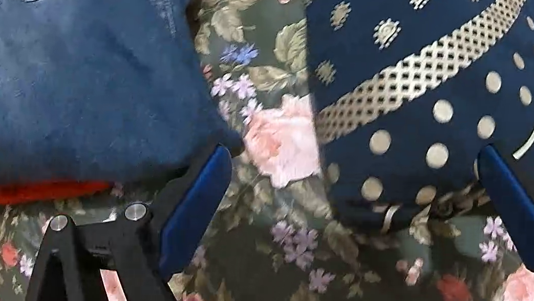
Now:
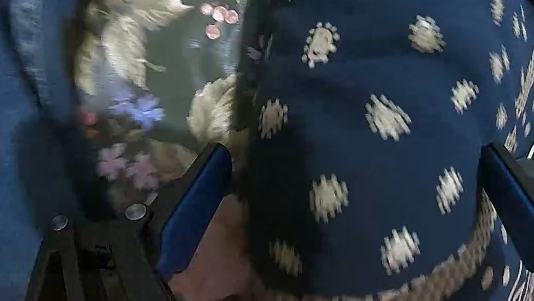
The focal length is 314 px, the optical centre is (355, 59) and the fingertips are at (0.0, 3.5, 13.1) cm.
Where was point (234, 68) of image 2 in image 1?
[303, 16]
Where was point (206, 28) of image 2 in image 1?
out of view
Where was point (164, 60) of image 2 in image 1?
[253, 22]
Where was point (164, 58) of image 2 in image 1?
[253, 22]
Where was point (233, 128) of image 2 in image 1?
[305, 48]
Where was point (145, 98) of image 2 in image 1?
[244, 47]
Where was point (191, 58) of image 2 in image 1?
[271, 17]
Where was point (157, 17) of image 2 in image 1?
[246, 1]
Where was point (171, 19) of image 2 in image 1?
[255, 0]
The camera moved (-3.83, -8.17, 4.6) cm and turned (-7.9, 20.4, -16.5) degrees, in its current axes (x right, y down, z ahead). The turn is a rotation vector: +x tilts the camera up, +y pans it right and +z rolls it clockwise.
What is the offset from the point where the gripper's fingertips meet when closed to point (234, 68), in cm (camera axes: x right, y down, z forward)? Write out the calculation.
In image 1: (303, 16)
Lens distortion: small
Without the rotation = (303, 16) rotated by (7.9, -20.4, 16.5) degrees = (197, -71)
Shift in y = -71 - 68 = -139 px
Pixels from centre = -71 - 59 = -130 px
Depth = (focal length × move down - pixels from centre × move ahead) / shift = (314 × (-8.17) - (-130) × 4.6) / (-139) = (-2565.38 - (-598)) / (-139) = -1967.38 / (-139) = 14.2 cm
Right of the camera ≈ -5.8 cm
Down from the camera ≈ 0.5 cm
From the fingertips = (right, down, depth) - fingertips = (-5.8, 0.5, 14.2) - (0.0, 3.5, 13.1) = (-5.8, -3.0, 1.1) cm
Would the fingertips close on that exact spot? no
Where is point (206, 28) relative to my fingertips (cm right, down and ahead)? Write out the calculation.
In image 1: out of view, so can't triangulate
Depth by eye ≈ 13.5 cm
Right of the camera ≈ -7.0 cm
Down from the camera ≈ -1.4 cm
From the fingertips = (right, down, depth) - fingertips = (-7.0, -1.4, 13.5) - (0.0, 3.5, 13.1) = (-7.0, -4.9, 0.4) cm
Would the fingertips close on that exact spot? no
